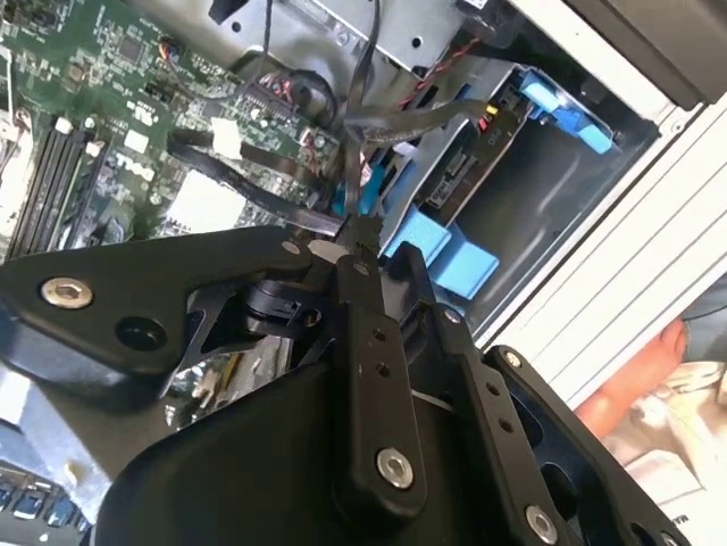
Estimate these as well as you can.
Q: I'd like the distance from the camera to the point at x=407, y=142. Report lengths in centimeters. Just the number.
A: 24
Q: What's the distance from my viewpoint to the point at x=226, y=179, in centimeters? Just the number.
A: 18
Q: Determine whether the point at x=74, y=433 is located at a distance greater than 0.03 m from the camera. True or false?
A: True
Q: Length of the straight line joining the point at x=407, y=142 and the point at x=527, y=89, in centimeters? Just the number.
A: 7
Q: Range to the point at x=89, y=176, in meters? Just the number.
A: 0.30
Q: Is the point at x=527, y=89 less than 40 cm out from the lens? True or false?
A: True
